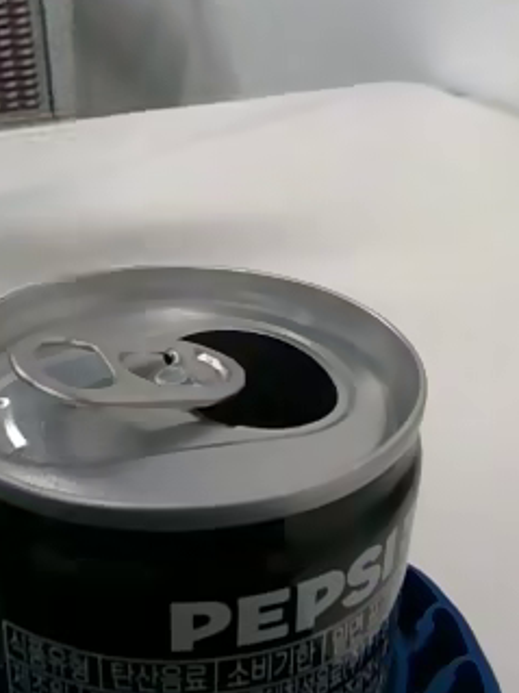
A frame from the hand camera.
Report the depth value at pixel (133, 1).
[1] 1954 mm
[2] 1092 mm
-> 1
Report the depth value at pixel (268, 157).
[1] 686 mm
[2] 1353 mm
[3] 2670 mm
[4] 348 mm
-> 1
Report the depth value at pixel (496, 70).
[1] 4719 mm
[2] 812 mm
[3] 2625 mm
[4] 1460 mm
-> 2
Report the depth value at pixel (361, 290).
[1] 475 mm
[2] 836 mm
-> 1
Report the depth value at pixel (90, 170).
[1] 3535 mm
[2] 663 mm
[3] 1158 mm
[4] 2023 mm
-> 2
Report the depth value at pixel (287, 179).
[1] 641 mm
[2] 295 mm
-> 1
